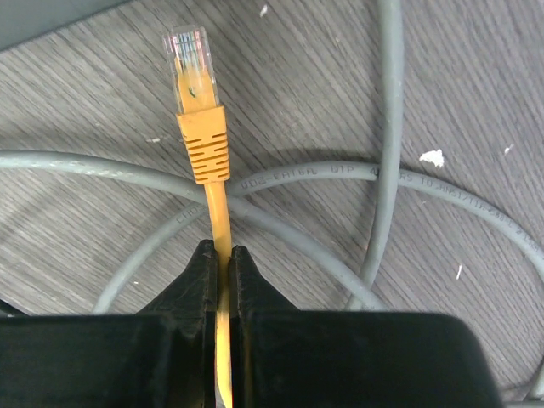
### How much distance separates the camera from the flat black box at column 3, row 21? Measure in centimeters. Round it. Just the number.
8

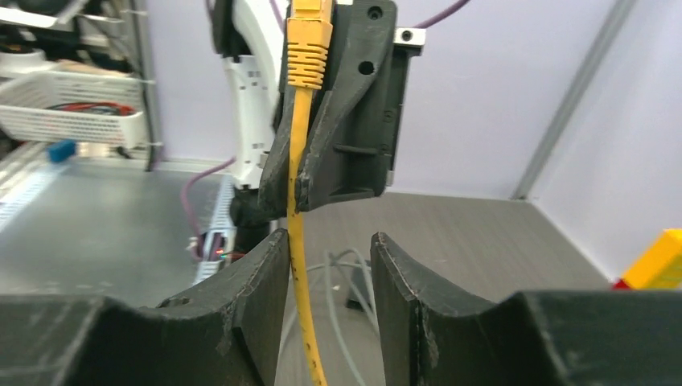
### How much distance separates the camera from the surface at column 427, row 59? Measure in centimeters. Round it. Just the number.
78

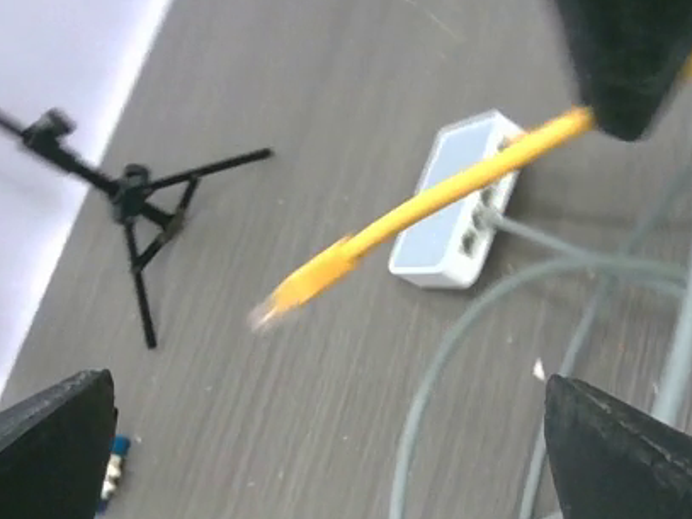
### How much distance separates the camera from the surface at column 189, row 443? Measure in centimeters. Round it. Just the number.
53

